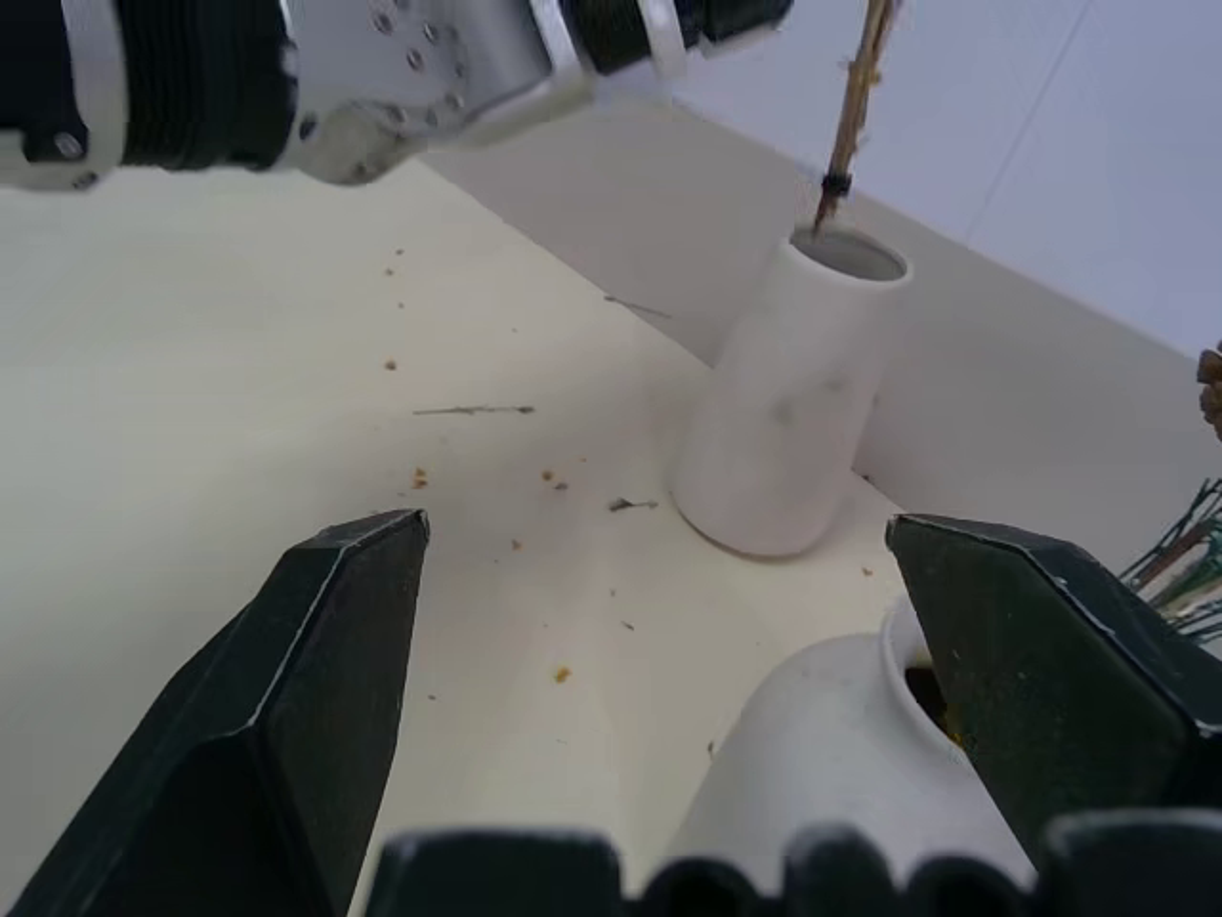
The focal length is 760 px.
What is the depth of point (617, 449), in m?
0.398
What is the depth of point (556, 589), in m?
0.321
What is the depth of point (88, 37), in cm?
15.8
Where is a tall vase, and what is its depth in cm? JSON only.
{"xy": [760, 472], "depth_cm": 32.1}
